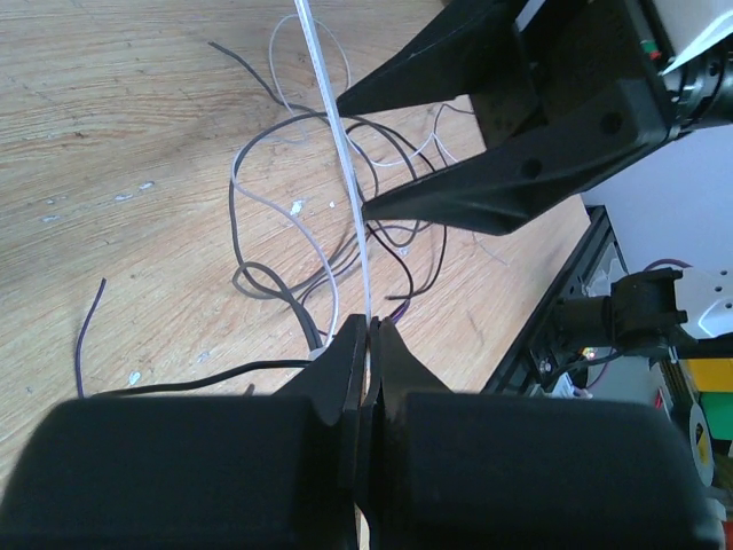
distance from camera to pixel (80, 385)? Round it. 22cm
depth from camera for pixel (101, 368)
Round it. 23cm
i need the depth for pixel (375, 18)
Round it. 44cm
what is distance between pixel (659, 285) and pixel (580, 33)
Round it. 39cm
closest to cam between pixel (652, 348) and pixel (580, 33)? pixel (580, 33)
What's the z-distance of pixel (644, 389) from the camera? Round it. 77cm
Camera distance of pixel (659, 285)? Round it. 48cm
